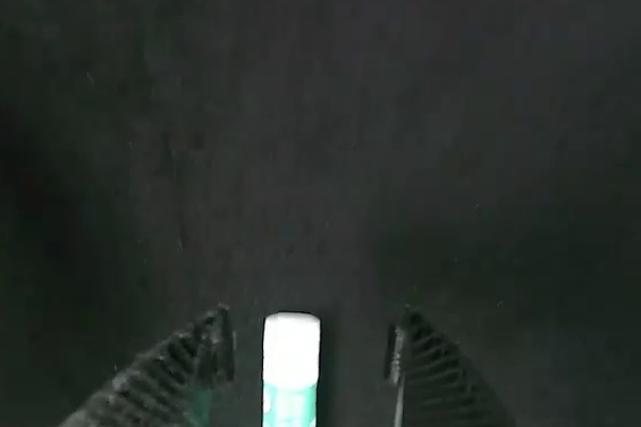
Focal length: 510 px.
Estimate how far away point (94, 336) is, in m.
0.21
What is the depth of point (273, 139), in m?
0.20
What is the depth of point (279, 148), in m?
0.20
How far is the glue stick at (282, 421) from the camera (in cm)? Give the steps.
Actual span ≈ 2.1 cm
Edges: (262, 421), (315, 423)
Span in the image = sqrt((315 - 262)^2 + (423 - 421)^2) = 53 px
Distance = focal length * actual span / span in the image = 510 * 2.1 / 53 = 20.2 cm
